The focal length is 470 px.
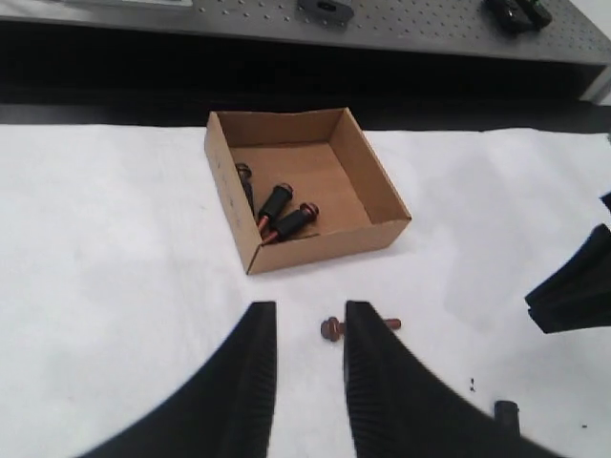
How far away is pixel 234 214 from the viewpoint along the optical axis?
398 millimetres

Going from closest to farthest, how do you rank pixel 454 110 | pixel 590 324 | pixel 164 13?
pixel 590 324
pixel 164 13
pixel 454 110

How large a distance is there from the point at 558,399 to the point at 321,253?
24.1 centimetres

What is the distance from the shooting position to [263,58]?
0.525m

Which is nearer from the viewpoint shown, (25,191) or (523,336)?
(25,191)

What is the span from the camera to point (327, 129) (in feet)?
1.649

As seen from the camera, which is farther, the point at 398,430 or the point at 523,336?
the point at 523,336

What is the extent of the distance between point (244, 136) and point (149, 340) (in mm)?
216

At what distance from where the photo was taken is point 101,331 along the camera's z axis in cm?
33.1

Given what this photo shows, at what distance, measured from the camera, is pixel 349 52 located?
0.559 meters

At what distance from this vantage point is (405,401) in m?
0.073

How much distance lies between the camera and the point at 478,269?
0.474 m

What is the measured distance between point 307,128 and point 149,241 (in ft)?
0.655

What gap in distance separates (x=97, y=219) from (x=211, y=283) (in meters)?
0.105

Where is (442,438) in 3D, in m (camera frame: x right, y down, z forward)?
(0.018, 0.031, 0.063)

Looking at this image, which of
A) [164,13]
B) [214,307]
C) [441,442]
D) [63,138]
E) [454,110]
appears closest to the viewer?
[441,442]

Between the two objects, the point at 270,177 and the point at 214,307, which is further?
the point at 270,177

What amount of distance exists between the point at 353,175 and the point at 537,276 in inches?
8.56

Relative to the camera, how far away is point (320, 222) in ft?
1.471

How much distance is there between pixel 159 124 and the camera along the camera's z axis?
0.472m

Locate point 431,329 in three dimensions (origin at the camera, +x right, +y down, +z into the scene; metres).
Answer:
(0.111, 0.107, 0.416)

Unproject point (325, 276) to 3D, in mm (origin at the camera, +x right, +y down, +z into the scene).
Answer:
(17, 60, 415)
